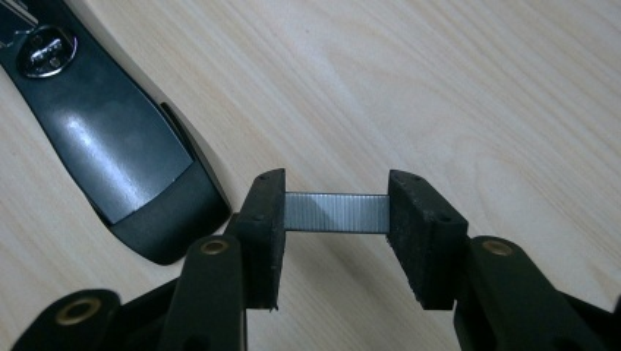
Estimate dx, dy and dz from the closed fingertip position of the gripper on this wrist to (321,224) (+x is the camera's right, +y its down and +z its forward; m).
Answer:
(-0.005, 0.008, -0.017)

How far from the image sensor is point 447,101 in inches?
6.11

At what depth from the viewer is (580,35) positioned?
0.528 ft

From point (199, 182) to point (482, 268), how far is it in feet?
0.358

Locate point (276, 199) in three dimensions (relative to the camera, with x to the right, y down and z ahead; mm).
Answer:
(-9, 6, 82)

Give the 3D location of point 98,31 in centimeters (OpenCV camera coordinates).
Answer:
(-10.7, -7.3, 16.0)

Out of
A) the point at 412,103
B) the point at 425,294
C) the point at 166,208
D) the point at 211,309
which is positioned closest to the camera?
the point at 211,309

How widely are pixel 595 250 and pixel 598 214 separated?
17 mm

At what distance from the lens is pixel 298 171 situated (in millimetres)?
149

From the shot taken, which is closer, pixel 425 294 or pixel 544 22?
pixel 425 294

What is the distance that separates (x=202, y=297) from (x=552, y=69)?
189mm

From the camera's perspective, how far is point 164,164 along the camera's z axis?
0.440 ft

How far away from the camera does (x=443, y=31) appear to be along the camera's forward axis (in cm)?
16.1

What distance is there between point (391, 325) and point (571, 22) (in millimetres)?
176

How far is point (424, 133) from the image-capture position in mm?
152

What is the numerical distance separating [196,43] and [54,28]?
61mm

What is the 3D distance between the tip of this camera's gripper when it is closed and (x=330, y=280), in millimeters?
50

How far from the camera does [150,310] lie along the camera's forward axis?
0.199ft

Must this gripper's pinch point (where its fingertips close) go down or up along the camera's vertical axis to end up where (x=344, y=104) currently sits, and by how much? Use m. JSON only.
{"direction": "up", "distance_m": 0.041}

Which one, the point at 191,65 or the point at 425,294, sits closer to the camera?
the point at 425,294

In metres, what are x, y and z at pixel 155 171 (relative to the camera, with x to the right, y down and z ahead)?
(-0.065, -0.001, 0.134)

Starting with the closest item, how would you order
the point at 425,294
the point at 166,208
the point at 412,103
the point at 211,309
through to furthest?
the point at 211,309 → the point at 425,294 → the point at 166,208 → the point at 412,103

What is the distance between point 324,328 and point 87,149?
128 millimetres

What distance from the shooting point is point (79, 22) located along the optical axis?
0.146m

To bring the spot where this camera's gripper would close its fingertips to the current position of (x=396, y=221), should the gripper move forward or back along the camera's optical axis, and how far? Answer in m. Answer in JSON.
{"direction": "back", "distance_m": 0.021}

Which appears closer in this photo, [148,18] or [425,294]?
[425,294]

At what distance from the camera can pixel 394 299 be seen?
14.0cm
